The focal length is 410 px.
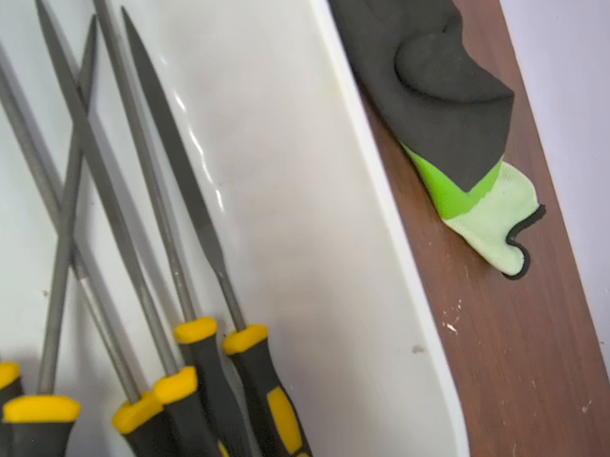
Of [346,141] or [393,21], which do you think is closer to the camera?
[346,141]

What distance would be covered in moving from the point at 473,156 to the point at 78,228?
23.8 centimetres

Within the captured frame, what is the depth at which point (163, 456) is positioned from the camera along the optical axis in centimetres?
11.3

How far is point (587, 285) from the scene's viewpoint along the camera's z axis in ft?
1.363

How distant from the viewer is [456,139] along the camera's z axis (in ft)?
0.889

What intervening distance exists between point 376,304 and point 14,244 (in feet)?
0.363

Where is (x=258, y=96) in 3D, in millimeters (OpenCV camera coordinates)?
(-15, -38, 131)

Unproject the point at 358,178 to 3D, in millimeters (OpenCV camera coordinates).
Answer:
(14, -13, 123)

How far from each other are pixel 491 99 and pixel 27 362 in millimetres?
301

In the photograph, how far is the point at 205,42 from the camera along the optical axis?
136 millimetres

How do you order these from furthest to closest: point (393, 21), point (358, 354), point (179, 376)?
point (393, 21) > point (358, 354) > point (179, 376)

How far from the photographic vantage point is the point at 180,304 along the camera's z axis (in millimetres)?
139

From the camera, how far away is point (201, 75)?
14.1cm

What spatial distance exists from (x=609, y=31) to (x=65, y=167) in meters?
0.398

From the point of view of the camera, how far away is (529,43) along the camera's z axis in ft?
1.281

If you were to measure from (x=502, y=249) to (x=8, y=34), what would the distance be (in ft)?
0.936

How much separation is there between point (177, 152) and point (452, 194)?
176mm

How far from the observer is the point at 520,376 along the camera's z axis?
31.8 centimetres

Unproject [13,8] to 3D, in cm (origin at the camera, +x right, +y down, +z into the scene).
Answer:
(-9.4, -6.7, 12.4)

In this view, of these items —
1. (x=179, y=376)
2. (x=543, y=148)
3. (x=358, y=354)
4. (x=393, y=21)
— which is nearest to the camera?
(x=179, y=376)

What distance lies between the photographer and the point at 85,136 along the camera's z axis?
129 millimetres

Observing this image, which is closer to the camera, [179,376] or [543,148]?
[179,376]
